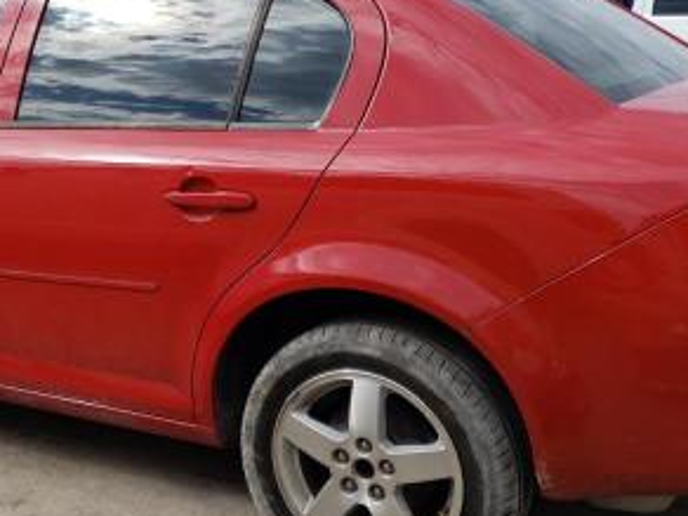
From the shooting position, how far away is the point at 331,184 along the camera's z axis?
117 inches

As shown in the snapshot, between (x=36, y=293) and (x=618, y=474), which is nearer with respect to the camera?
(x=618, y=474)

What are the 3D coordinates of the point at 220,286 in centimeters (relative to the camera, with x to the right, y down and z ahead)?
(-32, 7, 311)

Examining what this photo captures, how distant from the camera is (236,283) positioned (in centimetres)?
308

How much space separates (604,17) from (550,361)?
138 centimetres

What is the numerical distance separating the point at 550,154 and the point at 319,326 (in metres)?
0.74

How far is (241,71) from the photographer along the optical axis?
10.5 ft

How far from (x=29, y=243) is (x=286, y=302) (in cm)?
79

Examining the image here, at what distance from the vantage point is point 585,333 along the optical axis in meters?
2.76

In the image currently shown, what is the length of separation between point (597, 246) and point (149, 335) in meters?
1.24

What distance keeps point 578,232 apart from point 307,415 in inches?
33.8

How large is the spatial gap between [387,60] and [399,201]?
39 centimetres

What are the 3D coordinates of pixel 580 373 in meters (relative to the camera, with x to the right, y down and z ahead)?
(0.53, 0.26, 2.78)

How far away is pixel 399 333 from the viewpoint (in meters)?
2.98

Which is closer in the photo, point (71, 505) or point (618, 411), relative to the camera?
point (618, 411)

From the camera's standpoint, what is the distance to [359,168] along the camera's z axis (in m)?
2.94

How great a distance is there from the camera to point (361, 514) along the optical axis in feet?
10.5

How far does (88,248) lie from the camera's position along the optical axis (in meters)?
3.26

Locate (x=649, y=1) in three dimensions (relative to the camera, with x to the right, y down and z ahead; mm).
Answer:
(2593, -2201, 10722)

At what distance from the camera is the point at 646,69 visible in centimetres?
342

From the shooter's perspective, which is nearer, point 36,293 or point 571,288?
point 571,288
